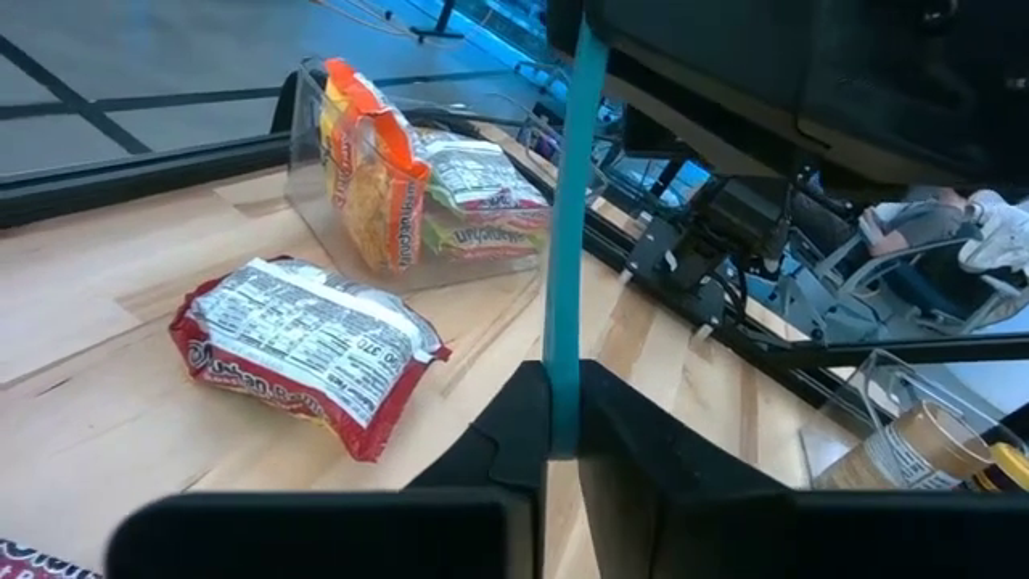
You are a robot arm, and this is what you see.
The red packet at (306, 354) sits 253 millimetres from the camera.
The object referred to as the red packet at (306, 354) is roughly 132 millimetres long.
